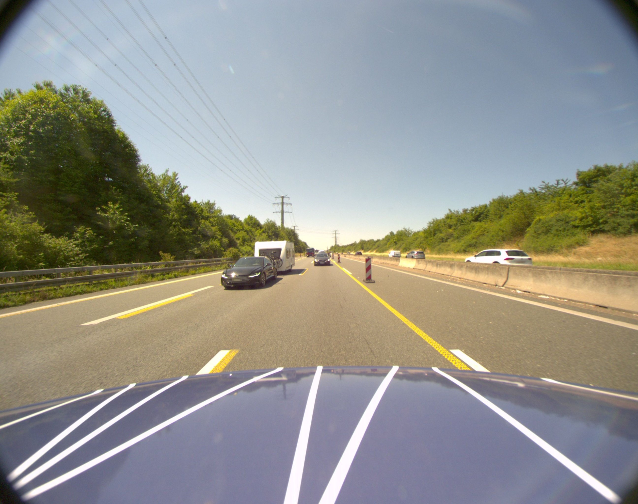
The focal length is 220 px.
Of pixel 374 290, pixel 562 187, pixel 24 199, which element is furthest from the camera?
pixel 562 187

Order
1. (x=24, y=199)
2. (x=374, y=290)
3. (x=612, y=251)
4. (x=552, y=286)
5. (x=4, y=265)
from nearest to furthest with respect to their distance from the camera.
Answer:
(x=552, y=286), (x=374, y=290), (x=4, y=265), (x=24, y=199), (x=612, y=251)

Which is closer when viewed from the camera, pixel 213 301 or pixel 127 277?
pixel 213 301

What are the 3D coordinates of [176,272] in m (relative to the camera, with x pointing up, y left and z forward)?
(-1.41, 11.38, 17.77)

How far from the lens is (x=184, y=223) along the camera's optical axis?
3010 cm

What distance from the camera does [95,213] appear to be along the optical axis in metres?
16.7

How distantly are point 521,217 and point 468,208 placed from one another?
2820 centimetres

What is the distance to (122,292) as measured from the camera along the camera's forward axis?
1092cm

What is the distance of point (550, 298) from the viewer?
21.6 feet

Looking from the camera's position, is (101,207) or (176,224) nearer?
(101,207)

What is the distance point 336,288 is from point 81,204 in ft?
69.4

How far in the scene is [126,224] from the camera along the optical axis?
18.2 metres

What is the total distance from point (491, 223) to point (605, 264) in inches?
975

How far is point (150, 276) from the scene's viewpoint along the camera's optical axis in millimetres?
14730

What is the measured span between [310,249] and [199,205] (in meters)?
43.7

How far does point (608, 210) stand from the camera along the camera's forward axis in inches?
1001

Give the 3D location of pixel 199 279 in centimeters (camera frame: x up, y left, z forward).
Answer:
(-172, 844, 1561)

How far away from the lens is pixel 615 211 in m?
25.4

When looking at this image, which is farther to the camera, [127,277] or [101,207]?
[101,207]

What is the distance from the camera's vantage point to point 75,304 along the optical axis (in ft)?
27.4

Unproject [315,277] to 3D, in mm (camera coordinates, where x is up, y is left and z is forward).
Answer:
(-1491, 321, 14354)

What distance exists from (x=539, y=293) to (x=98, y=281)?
1833 centimetres

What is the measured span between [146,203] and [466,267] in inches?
1107
